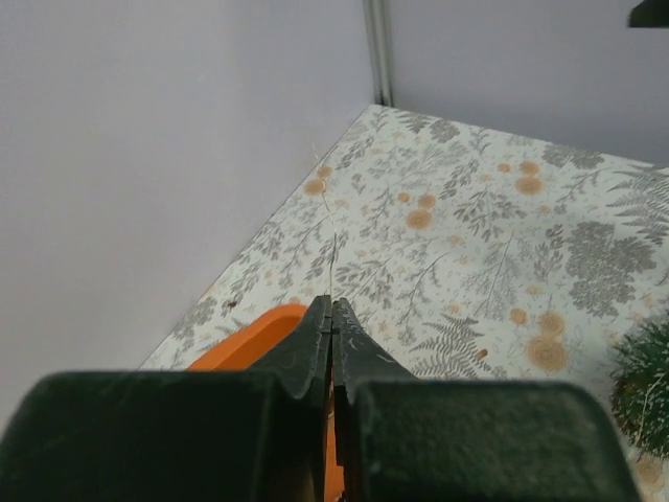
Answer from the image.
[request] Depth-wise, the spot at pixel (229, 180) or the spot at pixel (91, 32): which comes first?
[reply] the spot at pixel (91, 32)
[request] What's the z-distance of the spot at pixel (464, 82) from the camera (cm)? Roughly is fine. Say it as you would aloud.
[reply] seventy-four centimetres
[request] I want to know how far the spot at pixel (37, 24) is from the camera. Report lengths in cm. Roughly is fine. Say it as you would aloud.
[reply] thirty-five centimetres
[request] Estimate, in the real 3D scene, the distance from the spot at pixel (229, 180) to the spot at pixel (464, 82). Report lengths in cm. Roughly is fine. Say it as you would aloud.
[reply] forty-six centimetres
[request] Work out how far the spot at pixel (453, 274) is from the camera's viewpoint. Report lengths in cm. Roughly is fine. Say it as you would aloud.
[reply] fifty-seven centimetres
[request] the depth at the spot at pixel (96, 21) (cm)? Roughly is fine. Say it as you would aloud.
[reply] thirty-nine centimetres
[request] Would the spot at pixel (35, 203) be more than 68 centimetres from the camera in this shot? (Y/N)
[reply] N
